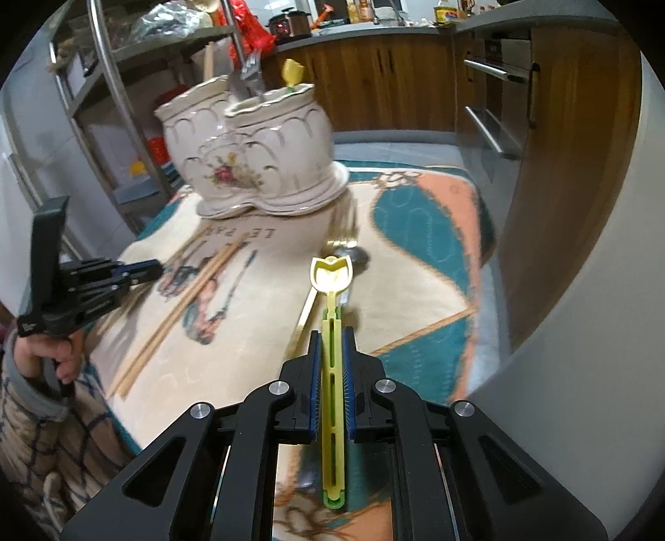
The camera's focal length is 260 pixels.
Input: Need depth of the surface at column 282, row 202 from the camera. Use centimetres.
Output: ~22.2cm
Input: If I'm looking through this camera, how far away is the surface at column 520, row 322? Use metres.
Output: ~0.459m
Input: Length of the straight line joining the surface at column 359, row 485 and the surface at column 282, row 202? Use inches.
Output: ~8.7in
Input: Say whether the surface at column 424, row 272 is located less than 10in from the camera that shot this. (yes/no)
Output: yes
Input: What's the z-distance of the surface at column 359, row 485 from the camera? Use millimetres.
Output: ~96mm
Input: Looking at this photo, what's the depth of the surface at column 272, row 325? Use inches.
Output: ~6.7in
